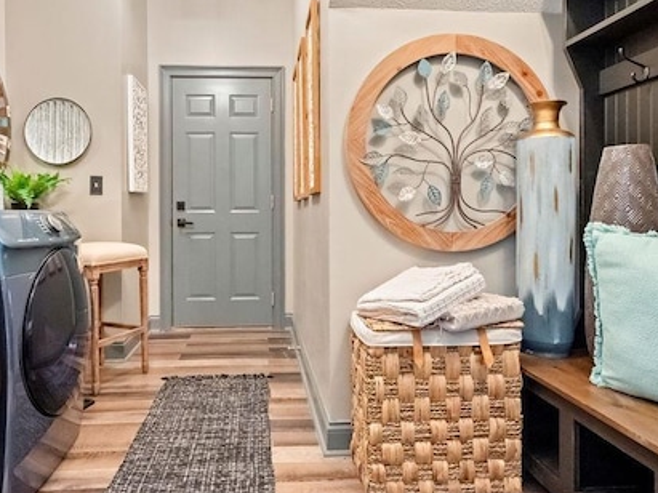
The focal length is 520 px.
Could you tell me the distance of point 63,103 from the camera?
3.01m

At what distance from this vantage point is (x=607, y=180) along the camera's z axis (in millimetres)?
1712

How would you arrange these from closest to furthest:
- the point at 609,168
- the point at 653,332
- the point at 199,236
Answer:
the point at 653,332 < the point at 609,168 < the point at 199,236

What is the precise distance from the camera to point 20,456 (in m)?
1.48

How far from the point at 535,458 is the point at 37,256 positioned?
68.1 inches

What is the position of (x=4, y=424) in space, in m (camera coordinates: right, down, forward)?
(-0.92, 0.51, 1.41)

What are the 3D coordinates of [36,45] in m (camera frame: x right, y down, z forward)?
(-1.78, -1.22, 2.95)

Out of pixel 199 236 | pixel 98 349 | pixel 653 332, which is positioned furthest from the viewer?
pixel 199 236

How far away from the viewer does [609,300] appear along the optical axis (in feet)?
5.05

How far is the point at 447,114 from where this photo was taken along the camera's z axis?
196cm

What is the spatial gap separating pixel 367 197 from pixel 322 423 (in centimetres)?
90

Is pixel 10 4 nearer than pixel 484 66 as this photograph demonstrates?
No

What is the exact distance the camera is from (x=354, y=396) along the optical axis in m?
1.82

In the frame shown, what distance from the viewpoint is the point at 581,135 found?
201 cm

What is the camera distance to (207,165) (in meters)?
4.00

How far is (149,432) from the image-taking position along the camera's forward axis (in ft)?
6.79

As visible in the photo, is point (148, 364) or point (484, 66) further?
point (148, 364)

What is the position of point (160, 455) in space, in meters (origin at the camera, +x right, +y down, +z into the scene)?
(-0.62, 0.76, 1.88)

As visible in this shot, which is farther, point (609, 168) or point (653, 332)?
point (609, 168)

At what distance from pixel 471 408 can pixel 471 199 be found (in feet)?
2.50

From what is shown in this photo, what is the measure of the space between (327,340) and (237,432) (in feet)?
1.75

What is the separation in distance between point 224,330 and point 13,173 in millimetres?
1914

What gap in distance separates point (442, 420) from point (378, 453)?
219 millimetres
